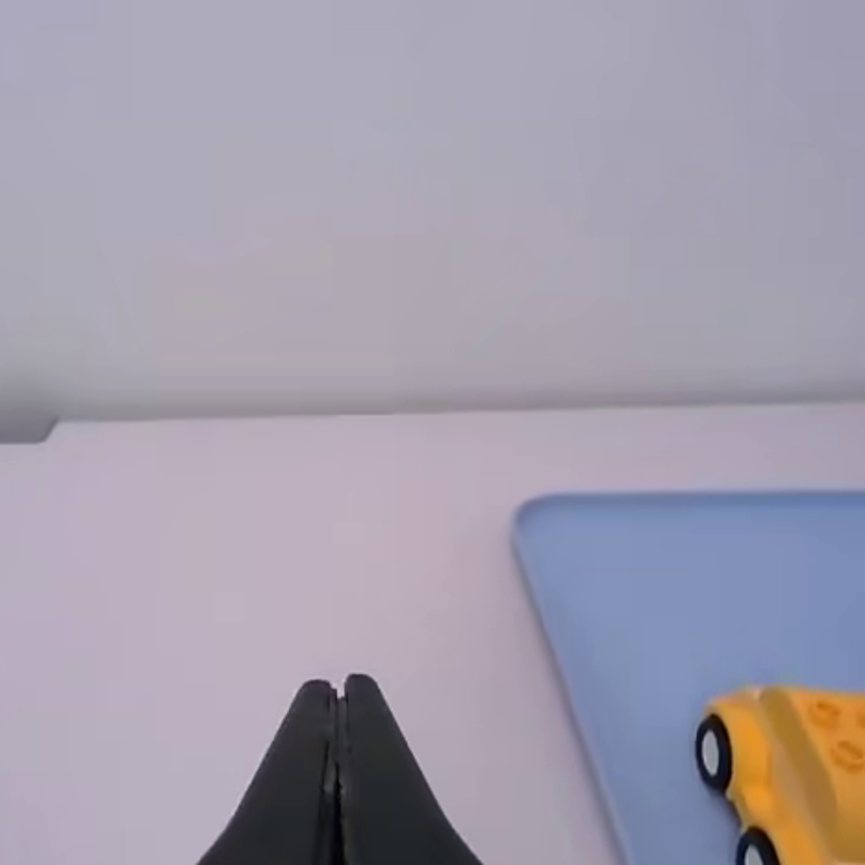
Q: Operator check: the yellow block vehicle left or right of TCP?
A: right
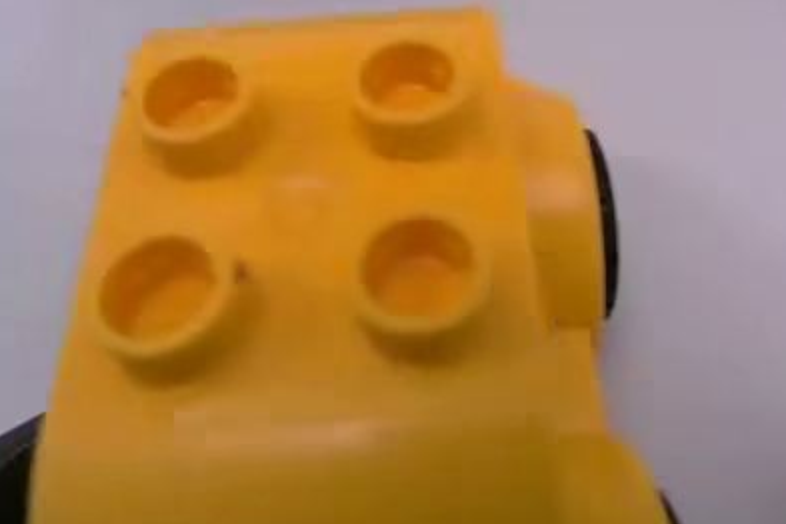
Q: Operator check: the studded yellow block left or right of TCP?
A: left
